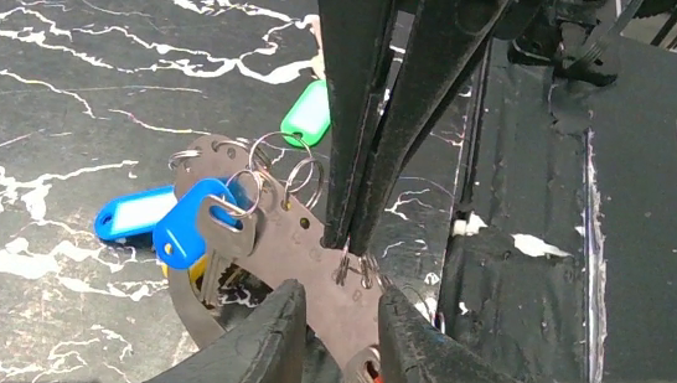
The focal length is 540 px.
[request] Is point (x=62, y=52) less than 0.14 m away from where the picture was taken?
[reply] No.
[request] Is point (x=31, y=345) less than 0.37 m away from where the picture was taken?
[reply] Yes.
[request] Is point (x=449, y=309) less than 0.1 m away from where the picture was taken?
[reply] No.
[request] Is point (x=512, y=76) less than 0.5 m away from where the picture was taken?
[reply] Yes.
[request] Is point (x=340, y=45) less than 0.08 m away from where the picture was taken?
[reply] No.
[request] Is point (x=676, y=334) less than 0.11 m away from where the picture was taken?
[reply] No.
